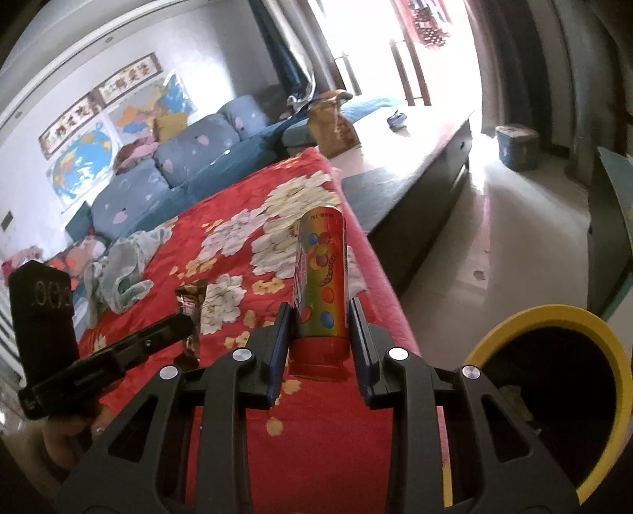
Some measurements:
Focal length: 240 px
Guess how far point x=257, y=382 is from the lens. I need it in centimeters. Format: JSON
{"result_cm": 7}

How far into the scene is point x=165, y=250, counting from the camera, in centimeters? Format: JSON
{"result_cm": 55}

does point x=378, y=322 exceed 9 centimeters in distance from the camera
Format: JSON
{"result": true}

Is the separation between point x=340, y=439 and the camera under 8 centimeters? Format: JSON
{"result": false}

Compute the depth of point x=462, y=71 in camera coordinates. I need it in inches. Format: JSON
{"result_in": 61}

